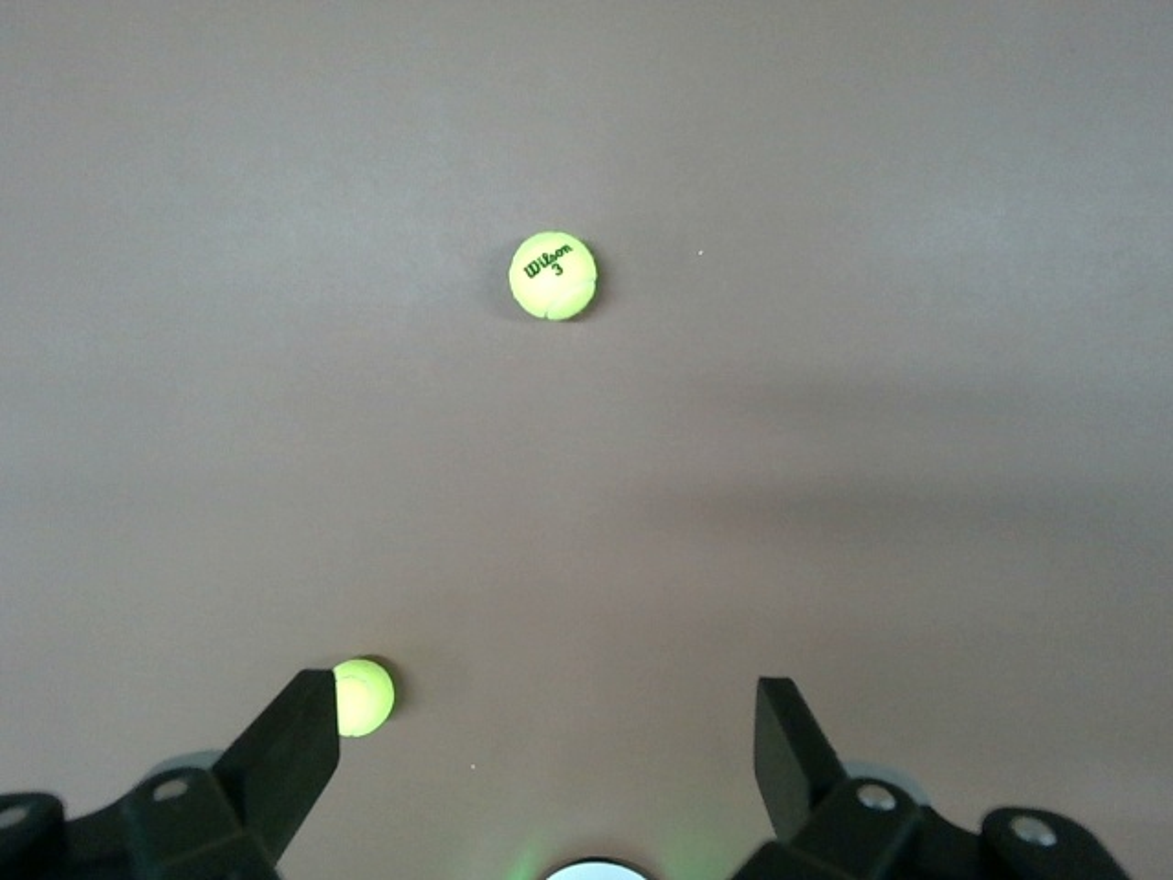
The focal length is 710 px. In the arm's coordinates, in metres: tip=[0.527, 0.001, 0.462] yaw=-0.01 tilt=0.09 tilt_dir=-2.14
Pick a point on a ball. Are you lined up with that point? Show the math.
Ball: pixel (552, 270)
Spot straight below the gripper: (605, 432)
Error right in the picture ≈ -0.036 m
Error up in the picture ≈ 0.135 m
Picture right, in the arm's axes = (cos(yaw), sin(yaw)) = (cos(-0.01), sin(-0.01)) = (1.000, -0.010)
Picture up, in the arm's axes = (-sin(yaw), cos(yaw)) = (0.010, 1.000)
Move = error right × picture right + error up × picture up = -0.036 × (1.000, -0.010) + 0.135 × (0.010, 1.000) = (-0.035, 0.135) m
Goal = tip + move = (0.527, 0.001) + (-0.035, 0.135) = (0.492, 0.136) m
Distance to move = √((-0.035)² + 0.135²) = 0.139 m
Lined up (within 0.02 m)? 0.139 ≥ 0.02, so no
